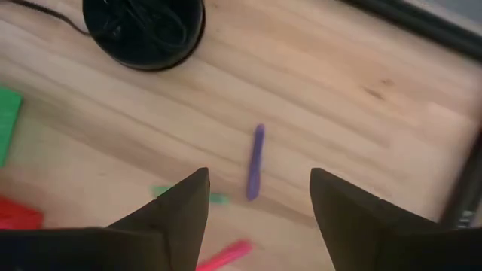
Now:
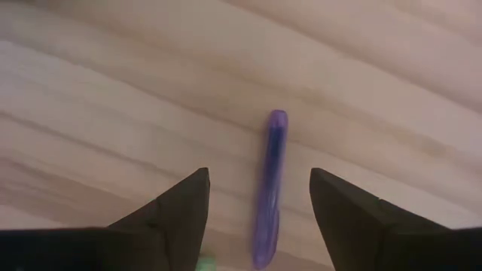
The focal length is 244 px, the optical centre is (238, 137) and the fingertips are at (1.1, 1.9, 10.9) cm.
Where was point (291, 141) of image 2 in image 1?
[267, 139]
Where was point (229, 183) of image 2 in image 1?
[234, 157]
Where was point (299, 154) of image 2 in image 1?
[271, 146]
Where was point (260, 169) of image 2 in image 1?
[250, 152]
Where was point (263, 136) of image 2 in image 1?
[252, 136]
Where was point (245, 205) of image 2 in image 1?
[242, 169]
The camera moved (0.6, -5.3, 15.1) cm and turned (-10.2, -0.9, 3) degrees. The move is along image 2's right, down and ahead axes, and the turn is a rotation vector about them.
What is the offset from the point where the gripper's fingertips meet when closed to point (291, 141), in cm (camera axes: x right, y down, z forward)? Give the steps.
In image 1: (267, 139)
Lens distortion: small
With the camera's turn undone = (267, 139) rotated by (10.2, 0.9, -3) degrees = (270, 93)
Parallax in y = 93 - 141 = -48 px
Pixels from centre = 93 - 137 = -44 px
Depth = (focal length * move down - pixels from centre * move ahead) / parallax = (244 * (-5.3) - (-44) * 15.1) / (-48) = (-1293.2 - (-664.4)) / (-48) = -628.8 / (-48) = 13.1 cm
Right of the camera = (x - centre x) * depth / focal length = (291 - 238) * 13.1 / 244 = 2.8 cm
Down from the camera = (y - centre y) * depth / focal length = (141 - 137) * 13.1 / 244 = 0.2 cm
From the fingertips = (right, down, depth) - fingertips = (2.8, 0.2, 13.1) - (1.1, 1.9, 10.9) = (1.7, -1.7, 2.2) cm
Between the fingers? no
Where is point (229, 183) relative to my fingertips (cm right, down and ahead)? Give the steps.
In image 1: (234, 157)
Lens distortion: small
With the camera's turn undone = (234, 157) rotated by (10.2, 0.9, -3) degrees = (238, 114)
Parallax in y = 114 - 183 = -69 px
Pixels from centre = 114 - 137 = -23 px
Depth = (focal length * move down - pixels from centre * move ahead) / parallax = (244 * (-5.3) - (-23) * 15.1) / (-69) = (-1293.2 - (-347.3)) / (-69) = -945.9 / (-69) = 13.7 cm
Right of the camera = (x - centre x) * depth / focal length = (229 - 238) * 13.7 / 244 = -0.5 cm
Down from the camera = (y - centre y) * depth / focal length = (183 - 137) * 13.7 / 244 = 2.6 cm
From the fingertips = (right, down, depth) - fingertips = (-0.5, 2.6, 13.7) - (1.1, 1.9, 10.9) = (-1.6, 0.7, 2.8) cm
Between the fingers? no
